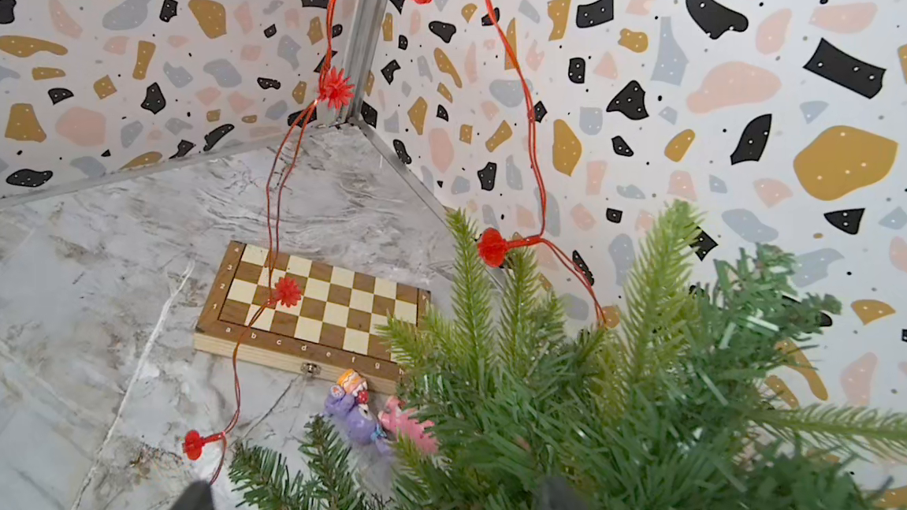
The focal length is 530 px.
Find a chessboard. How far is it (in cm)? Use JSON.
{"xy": [323, 336], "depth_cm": 54.6}
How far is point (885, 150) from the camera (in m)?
0.417
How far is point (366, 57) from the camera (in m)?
0.862
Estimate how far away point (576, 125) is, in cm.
61.9
